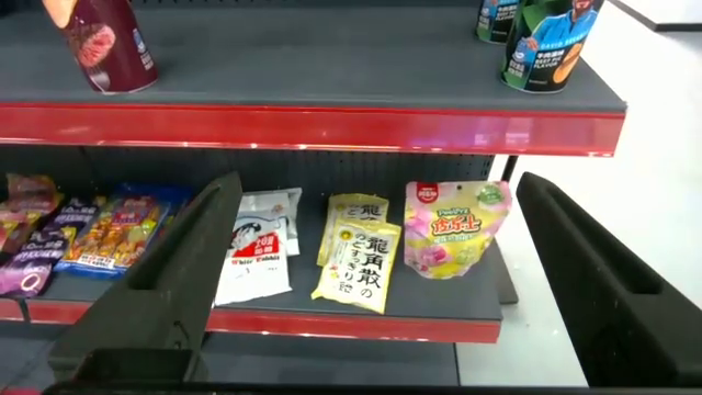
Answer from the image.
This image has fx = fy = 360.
### Who is nearer to the camera, the point at (143, 126) or the point at (53, 205)?
Should be the point at (143, 126).

### Which is closer to the camera if you compare the point at (471, 100) and the point at (660, 260)?
The point at (471, 100) is closest.

### depth of the point at (281, 156)
Use metres.
Depth: 0.793 m.

### At what distance from the camera does the point at (456, 89) appear (metres)?
The camera is 0.356 m from the point at (456, 89).

### Work out how far the point at (45, 150) is from the camera's viewpoint. Use metres.
0.833 m.

### How far would I have to move to get from the point at (471, 100) to the point at (143, 126) in a straight line (metres)?
Roughly 0.320 m.

